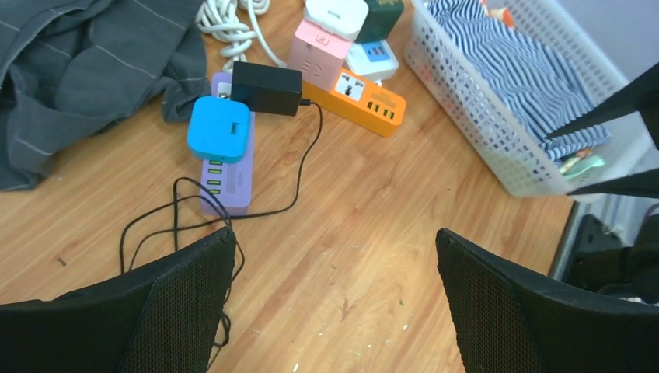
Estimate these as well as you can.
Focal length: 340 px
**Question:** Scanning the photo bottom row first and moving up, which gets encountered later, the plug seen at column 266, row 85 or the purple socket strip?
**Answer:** The plug

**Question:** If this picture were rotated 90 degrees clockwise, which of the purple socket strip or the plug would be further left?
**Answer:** The purple socket strip

